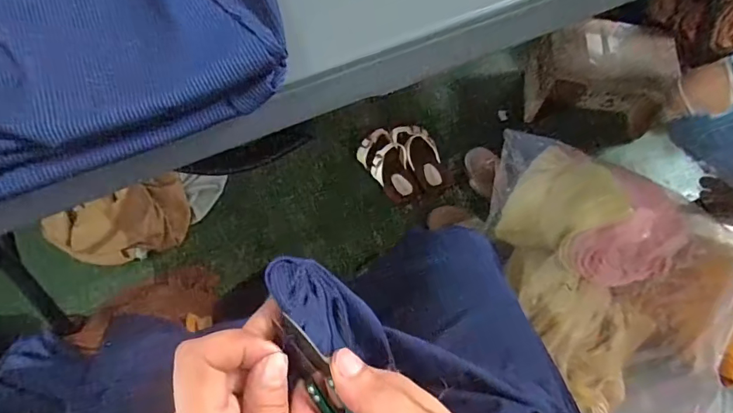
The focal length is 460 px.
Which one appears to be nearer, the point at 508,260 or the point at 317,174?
the point at 508,260

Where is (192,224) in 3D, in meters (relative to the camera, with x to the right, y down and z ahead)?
(-0.389, 0.039, 1.029)

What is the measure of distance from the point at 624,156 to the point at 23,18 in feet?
4.479

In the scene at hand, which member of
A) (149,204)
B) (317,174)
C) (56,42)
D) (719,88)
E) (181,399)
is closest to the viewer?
(181,399)

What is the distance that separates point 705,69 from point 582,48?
0.463 meters

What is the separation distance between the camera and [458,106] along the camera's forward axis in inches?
47.81

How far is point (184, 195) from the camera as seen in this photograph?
1.030 metres

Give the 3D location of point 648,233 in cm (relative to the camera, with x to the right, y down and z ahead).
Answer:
(46.6, 4.4, 74.4)

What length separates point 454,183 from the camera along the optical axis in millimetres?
1077

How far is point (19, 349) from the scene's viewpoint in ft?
2.418

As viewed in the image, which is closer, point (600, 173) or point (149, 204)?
point (600, 173)

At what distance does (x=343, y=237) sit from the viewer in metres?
1.061

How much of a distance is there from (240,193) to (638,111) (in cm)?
104.7

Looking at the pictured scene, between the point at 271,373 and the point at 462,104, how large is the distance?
1.104 metres

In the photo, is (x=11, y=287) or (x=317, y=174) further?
(x=317, y=174)

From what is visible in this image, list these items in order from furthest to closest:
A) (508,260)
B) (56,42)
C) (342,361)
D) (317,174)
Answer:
(317,174)
(508,260)
(56,42)
(342,361)

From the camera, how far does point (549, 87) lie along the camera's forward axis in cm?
111.6

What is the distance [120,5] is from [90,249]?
853mm

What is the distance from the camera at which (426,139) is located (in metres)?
1.063

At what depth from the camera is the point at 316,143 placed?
3.584 feet

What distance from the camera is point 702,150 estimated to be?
2.221 ft

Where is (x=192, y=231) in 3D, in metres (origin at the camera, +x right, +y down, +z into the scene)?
(-0.388, 0.056, 1.027)

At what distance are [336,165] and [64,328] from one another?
615 millimetres
